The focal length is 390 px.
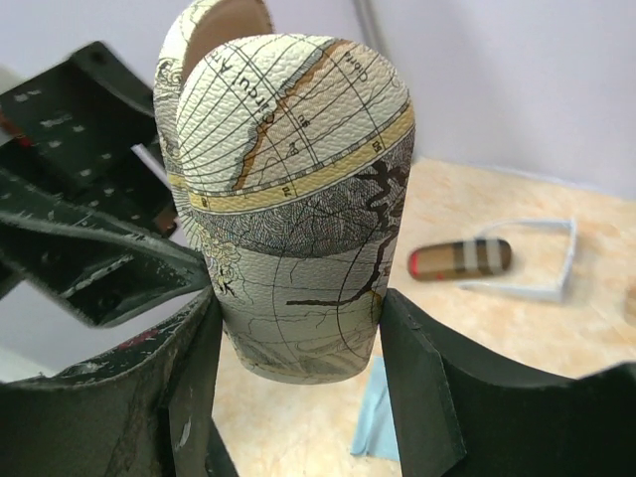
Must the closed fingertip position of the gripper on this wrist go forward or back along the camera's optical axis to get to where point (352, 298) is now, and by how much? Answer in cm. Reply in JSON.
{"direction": "back", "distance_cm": 2.6}

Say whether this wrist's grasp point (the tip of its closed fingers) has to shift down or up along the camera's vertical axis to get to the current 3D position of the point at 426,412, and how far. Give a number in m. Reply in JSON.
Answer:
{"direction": "down", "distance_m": 0.017}

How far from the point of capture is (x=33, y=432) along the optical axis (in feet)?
0.14

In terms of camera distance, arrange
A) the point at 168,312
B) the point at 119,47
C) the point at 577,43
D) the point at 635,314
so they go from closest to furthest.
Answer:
the point at 635,314, the point at 577,43, the point at 119,47, the point at 168,312

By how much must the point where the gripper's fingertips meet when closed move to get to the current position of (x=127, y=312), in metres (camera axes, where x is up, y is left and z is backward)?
(-0.011, 0.079, -0.019)

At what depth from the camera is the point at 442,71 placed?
0.77 metres

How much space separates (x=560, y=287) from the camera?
19.69 inches

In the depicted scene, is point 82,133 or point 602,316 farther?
point 602,316

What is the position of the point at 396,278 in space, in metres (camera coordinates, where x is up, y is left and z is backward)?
(-0.063, -0.134, -0.667)

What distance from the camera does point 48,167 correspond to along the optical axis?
0.553 feet

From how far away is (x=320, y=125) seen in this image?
3.56 inches

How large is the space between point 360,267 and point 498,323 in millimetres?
484

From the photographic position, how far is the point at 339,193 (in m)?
0.10

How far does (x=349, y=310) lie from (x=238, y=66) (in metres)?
0.08

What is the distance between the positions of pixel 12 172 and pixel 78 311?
0.07 m

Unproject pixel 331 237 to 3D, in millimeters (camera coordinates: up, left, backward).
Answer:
(1, -4, -106)

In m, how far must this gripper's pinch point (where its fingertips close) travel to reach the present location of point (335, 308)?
0.03

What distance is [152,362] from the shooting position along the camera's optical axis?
7.8 cm

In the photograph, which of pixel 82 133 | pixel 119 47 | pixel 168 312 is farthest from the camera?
pixel 168 312

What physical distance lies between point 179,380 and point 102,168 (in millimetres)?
134

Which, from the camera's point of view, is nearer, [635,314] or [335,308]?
[335,308]

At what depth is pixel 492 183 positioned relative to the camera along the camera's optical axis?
2.547ft

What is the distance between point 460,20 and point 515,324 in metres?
0.53

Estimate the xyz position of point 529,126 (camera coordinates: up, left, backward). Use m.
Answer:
(0.206, -0.379, -0.691)

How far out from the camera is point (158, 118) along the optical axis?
0.11 meters

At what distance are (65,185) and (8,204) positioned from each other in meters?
0.03
